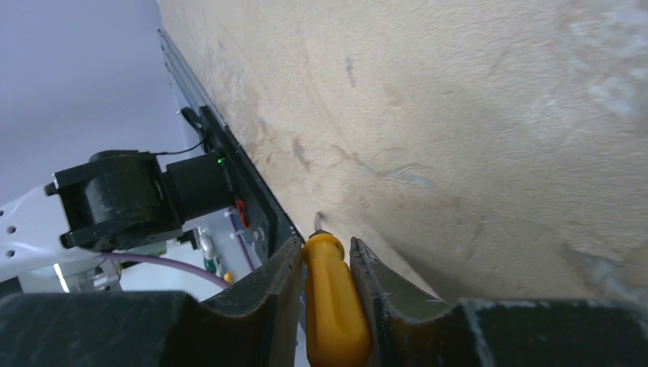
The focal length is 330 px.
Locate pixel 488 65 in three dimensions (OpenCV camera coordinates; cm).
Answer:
(4.2, -3.2, 8.7)

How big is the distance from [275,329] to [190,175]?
11.37 inches

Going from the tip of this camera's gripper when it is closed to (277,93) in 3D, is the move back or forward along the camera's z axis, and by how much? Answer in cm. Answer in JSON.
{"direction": "forward", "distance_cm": 5.9}

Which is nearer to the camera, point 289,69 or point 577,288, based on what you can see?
point 577,288

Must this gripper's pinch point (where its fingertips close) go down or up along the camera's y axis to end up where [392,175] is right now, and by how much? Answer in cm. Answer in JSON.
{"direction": "up", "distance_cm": 3.1}

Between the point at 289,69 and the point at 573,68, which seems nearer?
the point at 573,68

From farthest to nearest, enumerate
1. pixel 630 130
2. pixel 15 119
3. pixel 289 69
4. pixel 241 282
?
1. pixel 15 119
2. pixel 289 69
3. pixel 241 282
4. pixel 630 130

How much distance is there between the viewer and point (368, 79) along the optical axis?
0.426ft

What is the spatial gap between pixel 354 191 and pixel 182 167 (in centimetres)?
23.7

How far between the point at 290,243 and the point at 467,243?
0.216ft

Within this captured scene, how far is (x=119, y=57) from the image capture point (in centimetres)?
48.9

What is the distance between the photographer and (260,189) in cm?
30.5

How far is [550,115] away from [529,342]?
0.215 ft

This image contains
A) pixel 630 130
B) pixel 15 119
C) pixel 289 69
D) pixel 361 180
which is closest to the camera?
pixel 630 130

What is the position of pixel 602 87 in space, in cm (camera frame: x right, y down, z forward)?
(5.6, -2.1, 6.8)

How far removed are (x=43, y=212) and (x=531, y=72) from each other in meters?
0.345

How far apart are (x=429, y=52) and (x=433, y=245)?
0.069 meters

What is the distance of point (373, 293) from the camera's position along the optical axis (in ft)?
0.278

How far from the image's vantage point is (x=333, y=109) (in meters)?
0.158

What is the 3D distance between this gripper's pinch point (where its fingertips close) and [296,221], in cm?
10.3

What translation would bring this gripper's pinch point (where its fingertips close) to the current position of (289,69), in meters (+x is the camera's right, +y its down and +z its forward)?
(-0.020, -0.092, 0.035)

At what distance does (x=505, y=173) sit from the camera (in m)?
0.092

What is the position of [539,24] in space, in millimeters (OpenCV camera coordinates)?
(47, -37, 74)

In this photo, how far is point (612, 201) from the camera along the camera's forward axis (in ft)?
0.237

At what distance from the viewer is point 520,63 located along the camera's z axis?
0.263ft

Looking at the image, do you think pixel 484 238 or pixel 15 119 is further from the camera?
pixel 15 119

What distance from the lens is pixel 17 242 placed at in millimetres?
260
